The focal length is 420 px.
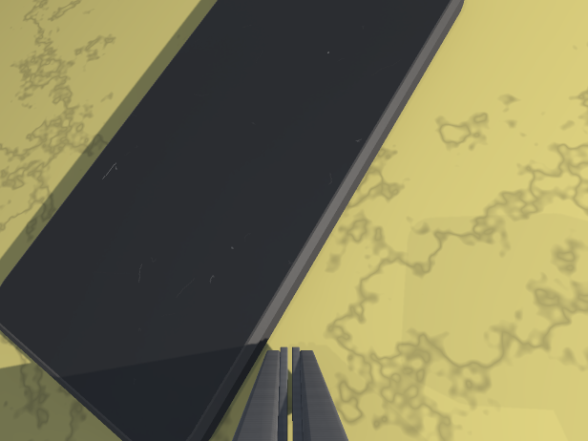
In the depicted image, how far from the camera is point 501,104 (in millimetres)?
105

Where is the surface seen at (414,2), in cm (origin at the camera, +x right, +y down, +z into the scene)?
(3.3, -5.9, 11.3)

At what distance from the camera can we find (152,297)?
0.323 ft

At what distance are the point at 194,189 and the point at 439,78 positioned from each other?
2.82 inches

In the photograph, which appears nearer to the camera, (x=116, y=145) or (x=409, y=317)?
(x=409, y=317)

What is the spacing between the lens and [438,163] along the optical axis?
0.339 ft

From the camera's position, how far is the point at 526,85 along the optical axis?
0.347ft

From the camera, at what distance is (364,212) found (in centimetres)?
10.3

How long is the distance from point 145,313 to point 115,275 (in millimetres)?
14

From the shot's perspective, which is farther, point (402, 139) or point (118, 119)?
point (118, 119)

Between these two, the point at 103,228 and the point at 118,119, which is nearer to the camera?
the point at 103,228

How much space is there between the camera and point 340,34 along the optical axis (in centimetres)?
11.5

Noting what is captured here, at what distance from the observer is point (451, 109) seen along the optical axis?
0.11 meters

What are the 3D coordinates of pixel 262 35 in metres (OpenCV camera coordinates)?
(-0.009, -0.054, 0.122)

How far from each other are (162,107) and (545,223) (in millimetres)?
103

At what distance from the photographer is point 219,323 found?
0.09 metres

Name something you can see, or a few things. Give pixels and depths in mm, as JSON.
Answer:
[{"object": "phone", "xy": [216, 205], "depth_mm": 104}]

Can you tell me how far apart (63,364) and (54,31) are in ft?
0.42
